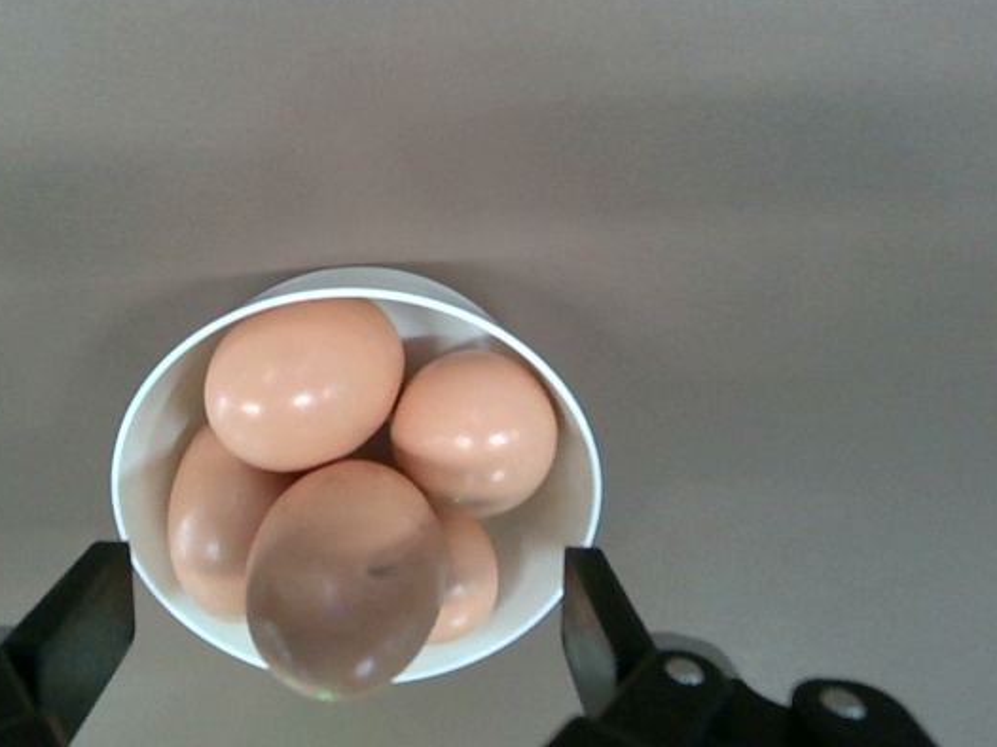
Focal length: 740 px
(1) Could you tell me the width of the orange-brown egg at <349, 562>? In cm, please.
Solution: 4 cm.
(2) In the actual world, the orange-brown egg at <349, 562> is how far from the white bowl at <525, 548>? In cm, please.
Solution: 7 cm.
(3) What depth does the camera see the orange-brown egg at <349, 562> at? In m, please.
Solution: 0.15 m.
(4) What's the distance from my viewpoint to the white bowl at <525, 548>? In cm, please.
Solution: 21 cm.
